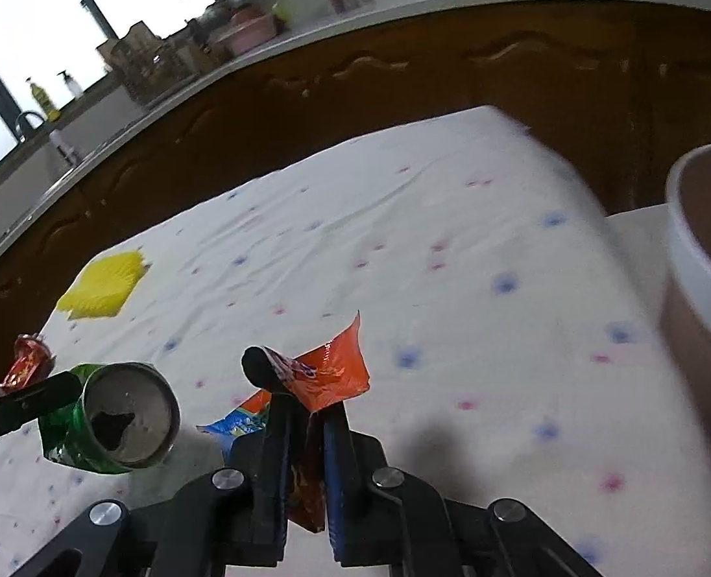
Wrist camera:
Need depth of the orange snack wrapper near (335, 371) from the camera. 13.0 cm, roughly.
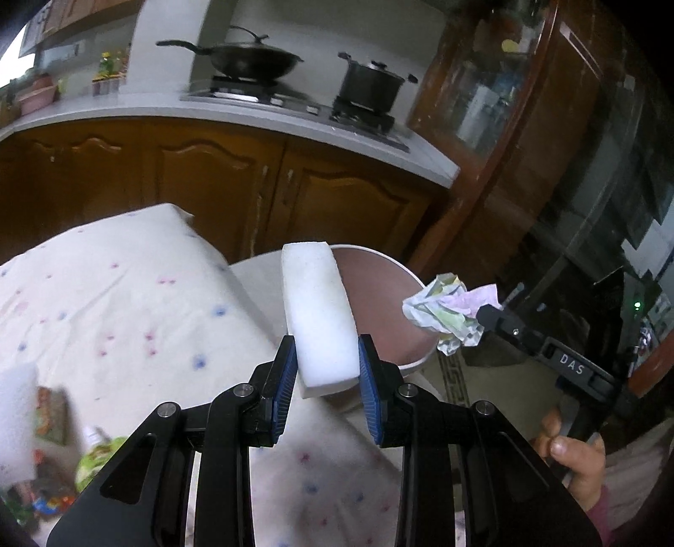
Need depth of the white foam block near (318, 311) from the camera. 11.6 cm, roughly.
